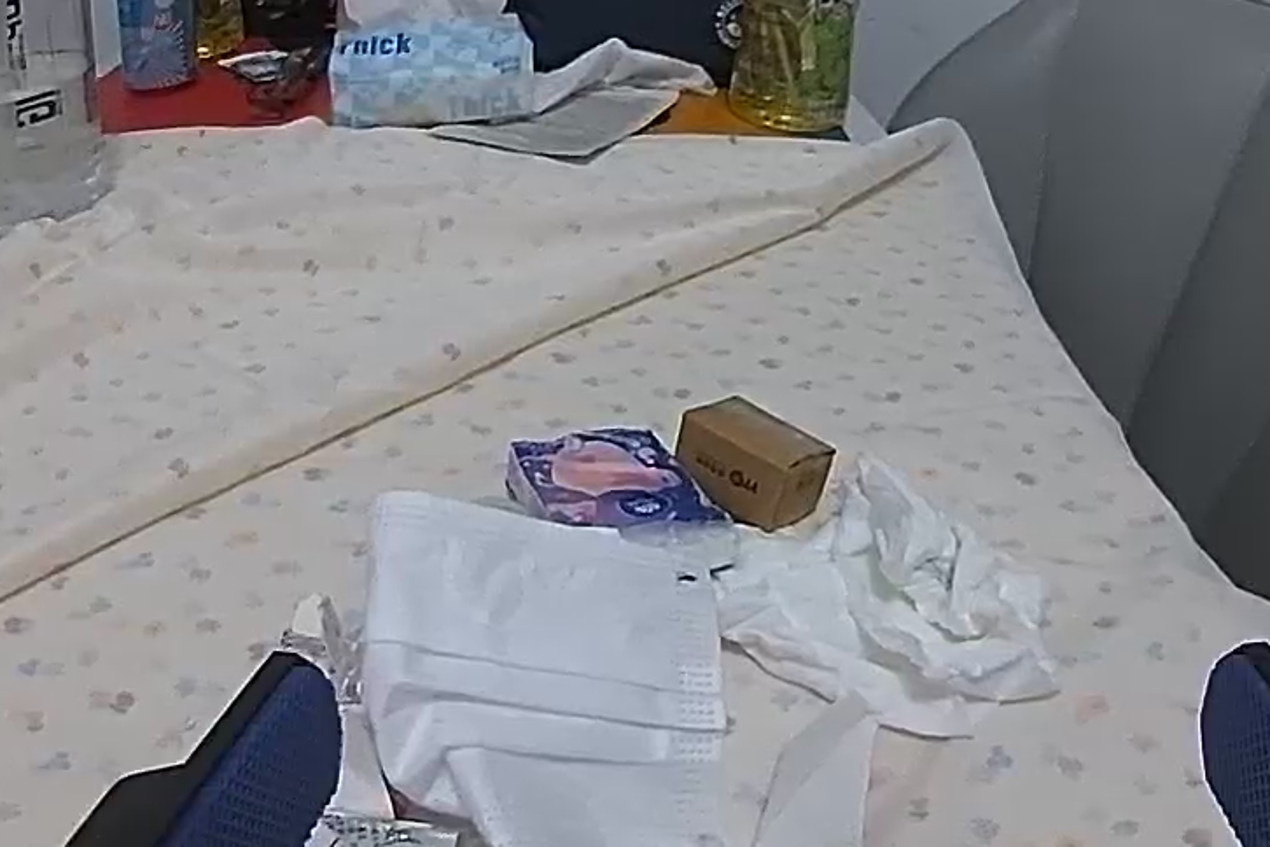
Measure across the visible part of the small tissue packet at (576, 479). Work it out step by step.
Real size ≈ 6.3 cm
Opposite edges: (506, 479), (693, 479)
Size in the image = 693 − 506 = 187 px
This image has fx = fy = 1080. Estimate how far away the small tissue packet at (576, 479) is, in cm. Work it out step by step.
Distance from the camera = focal length × real size / size in the image = 1080 × 6.3 / 187 = 36.4 cm
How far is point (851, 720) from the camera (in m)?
0.296
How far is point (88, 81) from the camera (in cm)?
51.8
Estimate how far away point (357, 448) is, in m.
0.383
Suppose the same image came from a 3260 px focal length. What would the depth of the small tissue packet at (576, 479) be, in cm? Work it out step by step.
Distance from the camera = focal length × real size / size in the image = 3260 × 6.3 / 187 = 109.8 cm
